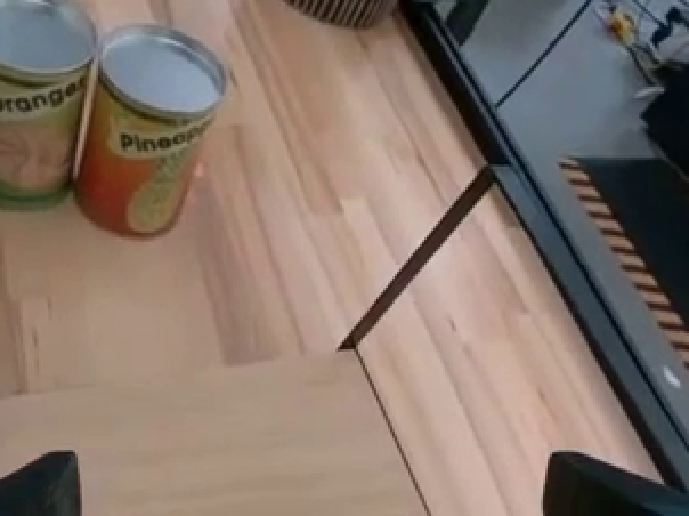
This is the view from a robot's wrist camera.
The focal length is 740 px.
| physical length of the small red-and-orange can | 115 millimeters |
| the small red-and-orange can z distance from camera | 381 millimeters |
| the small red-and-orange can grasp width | 58 millimeters |
